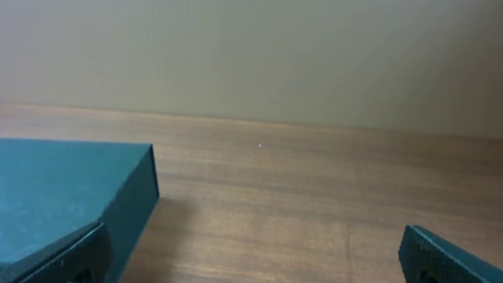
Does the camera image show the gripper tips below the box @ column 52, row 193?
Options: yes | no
yes

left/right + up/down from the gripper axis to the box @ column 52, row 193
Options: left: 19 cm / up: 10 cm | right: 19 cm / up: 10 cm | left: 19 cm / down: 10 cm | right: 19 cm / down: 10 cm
left: 19 cm / down: 10 cm

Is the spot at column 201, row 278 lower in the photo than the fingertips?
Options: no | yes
yes

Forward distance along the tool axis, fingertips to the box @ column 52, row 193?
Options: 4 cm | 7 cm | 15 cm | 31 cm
15 cm

